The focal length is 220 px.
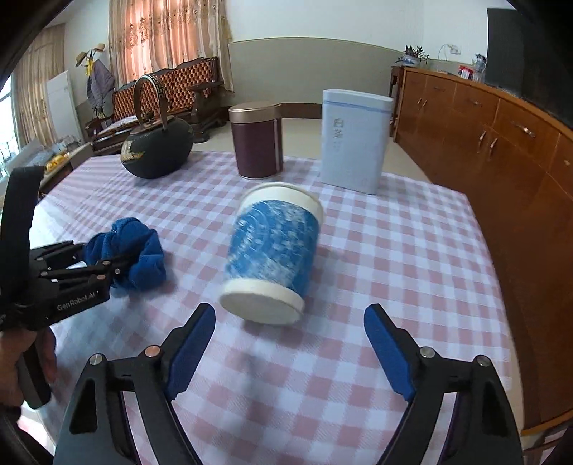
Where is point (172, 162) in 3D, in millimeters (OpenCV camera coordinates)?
(-199, -144, 319)

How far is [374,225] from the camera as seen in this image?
22.4 cm

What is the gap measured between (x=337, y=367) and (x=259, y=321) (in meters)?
0.06

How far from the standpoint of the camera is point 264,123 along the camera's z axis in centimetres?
24.6

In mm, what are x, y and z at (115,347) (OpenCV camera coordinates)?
(-149, 86, 129)

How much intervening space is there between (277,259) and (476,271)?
8.57 inches

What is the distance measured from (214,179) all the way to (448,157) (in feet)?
4.35

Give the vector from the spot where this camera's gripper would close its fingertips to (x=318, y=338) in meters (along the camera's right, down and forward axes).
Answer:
(0.019, 0.028, 0.015)

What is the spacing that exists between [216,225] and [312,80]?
2357 mm

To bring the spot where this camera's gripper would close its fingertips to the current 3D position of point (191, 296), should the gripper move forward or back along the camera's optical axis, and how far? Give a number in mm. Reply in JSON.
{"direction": "forward", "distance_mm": 40}

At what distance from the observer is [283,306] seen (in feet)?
0.38

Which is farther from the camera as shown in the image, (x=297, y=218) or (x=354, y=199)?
(x=354, y=199)

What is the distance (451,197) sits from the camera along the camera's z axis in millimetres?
269

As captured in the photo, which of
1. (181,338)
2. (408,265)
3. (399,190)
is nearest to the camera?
(181,338)

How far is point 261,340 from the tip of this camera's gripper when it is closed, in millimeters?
38

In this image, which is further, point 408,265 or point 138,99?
point 138,99

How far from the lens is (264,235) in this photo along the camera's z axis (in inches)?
5.22

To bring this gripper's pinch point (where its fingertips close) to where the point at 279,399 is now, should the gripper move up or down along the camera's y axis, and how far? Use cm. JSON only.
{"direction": "down", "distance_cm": 5.9}

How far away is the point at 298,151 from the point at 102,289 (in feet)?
5.20

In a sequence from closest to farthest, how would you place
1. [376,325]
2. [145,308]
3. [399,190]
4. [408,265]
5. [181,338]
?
[181,338] → [376,325] → [145,308] → [408,265] → [399,190]

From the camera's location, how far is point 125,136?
156.9cm

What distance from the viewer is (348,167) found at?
25.3 cm

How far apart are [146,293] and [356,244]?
20.5 centimetres

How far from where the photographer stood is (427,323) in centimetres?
14.3

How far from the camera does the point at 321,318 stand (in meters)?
0.15

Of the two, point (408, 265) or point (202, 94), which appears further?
point (202, 94)

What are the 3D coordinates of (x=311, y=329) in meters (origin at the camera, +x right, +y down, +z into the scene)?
(0.016, 0.059, 0.149)
